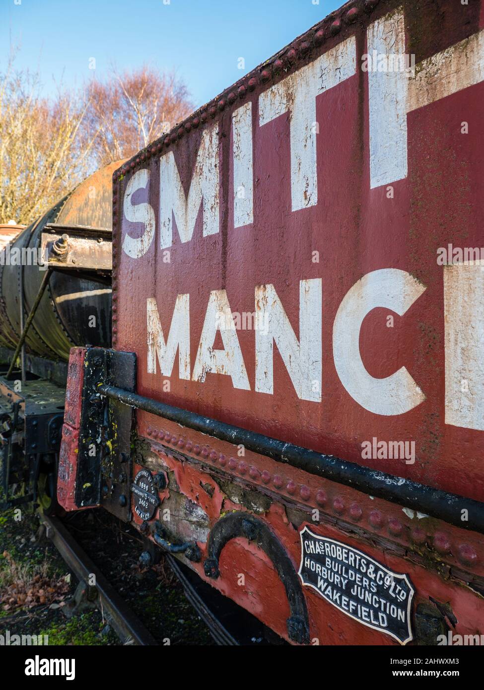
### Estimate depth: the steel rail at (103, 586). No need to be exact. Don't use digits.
two hundred thirty-nine centimetres

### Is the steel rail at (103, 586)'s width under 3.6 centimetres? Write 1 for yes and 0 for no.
0

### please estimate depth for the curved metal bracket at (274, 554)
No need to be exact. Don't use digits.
one hundred thirty-seven centimetres

